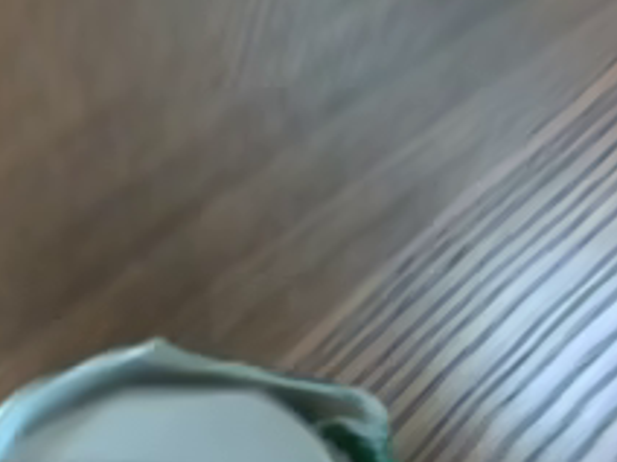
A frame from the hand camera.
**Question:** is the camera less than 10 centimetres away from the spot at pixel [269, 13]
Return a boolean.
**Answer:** False

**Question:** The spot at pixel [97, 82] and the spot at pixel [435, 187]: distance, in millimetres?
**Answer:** approx 84 millimetres

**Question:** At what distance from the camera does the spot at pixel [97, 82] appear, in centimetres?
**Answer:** Around 18.4 centimetres.

